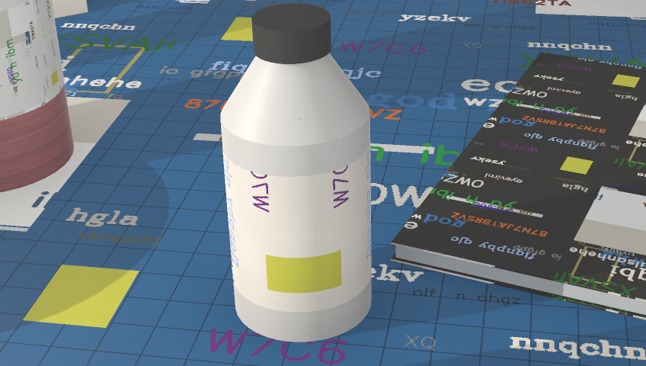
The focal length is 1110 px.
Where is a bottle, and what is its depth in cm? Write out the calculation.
Pixel: (298, 182)
Edges: (225, 173), (370, 171)
Span in the image = √((370 − 225)² + (173 − 171)²) = 145 px
Physical span ≈ 5.8 cm
Depth = focal length × physical span ÷ span in the image = 1110 × 5.8 ÷ 145 = 44.4 cm
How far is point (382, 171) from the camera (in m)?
0.584
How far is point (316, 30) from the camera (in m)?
0.410
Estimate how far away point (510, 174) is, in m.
0.556
